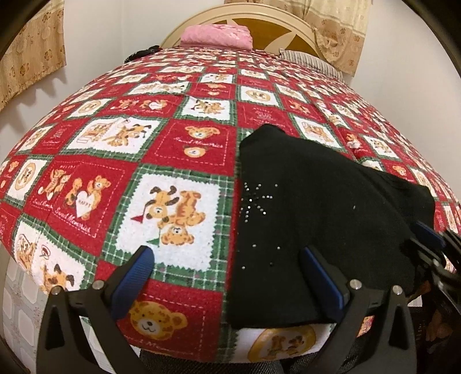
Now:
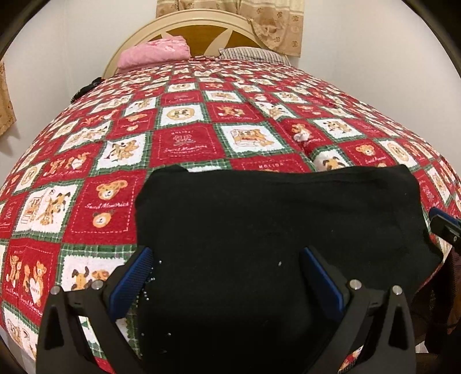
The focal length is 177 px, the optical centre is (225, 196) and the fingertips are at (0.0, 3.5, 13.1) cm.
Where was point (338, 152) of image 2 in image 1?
[379, 165]
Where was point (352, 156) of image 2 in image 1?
[389, 171]
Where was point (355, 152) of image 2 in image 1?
[391, 169]
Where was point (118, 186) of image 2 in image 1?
[211, 131]
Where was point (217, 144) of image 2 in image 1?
[292, 127]
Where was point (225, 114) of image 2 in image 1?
[295, 107]
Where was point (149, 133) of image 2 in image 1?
[232, 102]
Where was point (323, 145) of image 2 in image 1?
[369, 156]
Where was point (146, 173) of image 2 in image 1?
[236, 130]
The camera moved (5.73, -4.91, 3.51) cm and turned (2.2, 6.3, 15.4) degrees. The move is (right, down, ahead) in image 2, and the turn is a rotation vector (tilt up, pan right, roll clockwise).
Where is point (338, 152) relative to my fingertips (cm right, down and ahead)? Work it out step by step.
In image 1: (379, 165)
Lens distortion: too large to triangulate
Depth ≈ 20.5 cm
Right of the camera ≈ 15.8 cm
Down from the camera ≈ -6.1 cm
From the fingertips = (right, down, depth) − fingertips = (15.8, -6.1, 20.5) − (0.0, 3.5, 13.1) = (15.8, -9.6, 7.4) cm
Would closing now pinch that exact spot? no
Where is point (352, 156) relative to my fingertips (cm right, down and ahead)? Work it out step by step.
In image 1: (389, 171)
Lens distortion: too large to triangulate
Depth ≈ 19.6 cm
Right of the camera ≈ 17.9 cm
Down from the camera ≈ -5.6 cm
From the fingertips = (right, down, depth) − fingertips = (17.9, -5.6, 19.6) − (0.0, 3.5, 13.1) = (17.9, -9.1, 6.5) cm
Would closing now pinch that exact spot? no
